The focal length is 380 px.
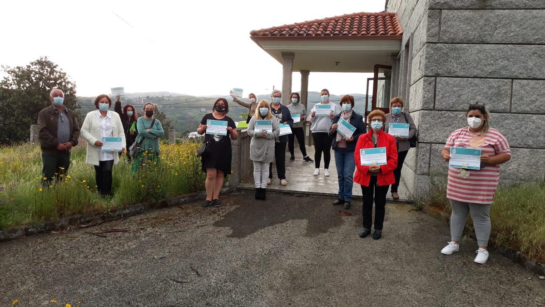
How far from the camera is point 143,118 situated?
760cm

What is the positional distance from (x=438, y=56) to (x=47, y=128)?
6.52 meters

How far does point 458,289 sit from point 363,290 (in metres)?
0.92

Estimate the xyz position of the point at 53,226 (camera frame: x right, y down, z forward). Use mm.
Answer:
(-3039, 1014, 5320)

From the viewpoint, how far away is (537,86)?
6.26 meters

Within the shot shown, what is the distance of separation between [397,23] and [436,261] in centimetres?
944

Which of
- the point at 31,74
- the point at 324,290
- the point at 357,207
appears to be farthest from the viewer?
the point at 31,74

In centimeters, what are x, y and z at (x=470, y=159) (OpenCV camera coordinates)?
(216, 7, 418)

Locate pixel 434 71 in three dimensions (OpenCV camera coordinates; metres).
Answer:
(2.78, -1.40, 6.57)

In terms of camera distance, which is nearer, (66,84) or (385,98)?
(385,98)

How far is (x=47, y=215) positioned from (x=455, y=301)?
5.19m

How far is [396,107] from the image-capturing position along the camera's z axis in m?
6.31

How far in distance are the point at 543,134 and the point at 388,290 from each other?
457cm

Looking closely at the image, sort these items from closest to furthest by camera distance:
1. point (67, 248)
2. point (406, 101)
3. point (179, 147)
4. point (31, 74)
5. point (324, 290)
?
point (324, 290) < point (67, 248) < point (406, 101) < point (179, 147) < point (31, 74)

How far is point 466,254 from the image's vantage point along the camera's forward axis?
4598 mm

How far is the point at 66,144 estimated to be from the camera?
6.23 meters

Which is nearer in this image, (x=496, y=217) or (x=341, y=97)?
(x=496, y=217)

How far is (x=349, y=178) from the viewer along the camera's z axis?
21.4 ft

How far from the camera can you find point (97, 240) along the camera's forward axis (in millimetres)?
4906

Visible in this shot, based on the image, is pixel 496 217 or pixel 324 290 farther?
pixel 496 217

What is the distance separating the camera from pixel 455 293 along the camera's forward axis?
3.61 meters

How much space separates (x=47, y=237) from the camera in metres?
5.02

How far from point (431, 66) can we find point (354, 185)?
2.73 meters
